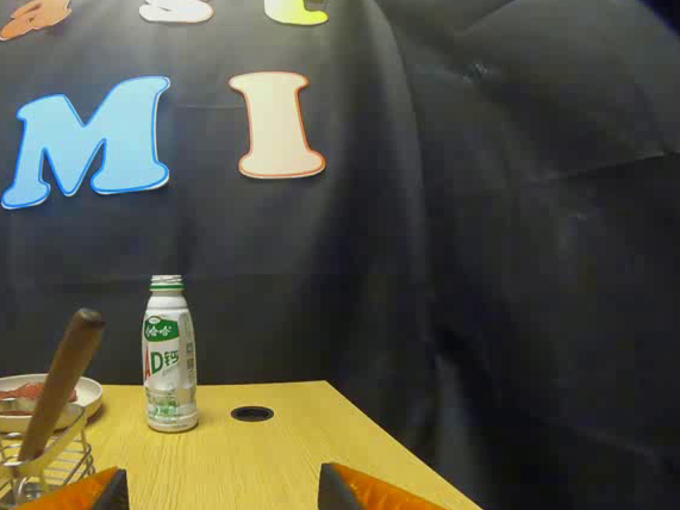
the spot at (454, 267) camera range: 72.8cm
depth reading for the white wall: not in view
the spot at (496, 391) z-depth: 61.4cm
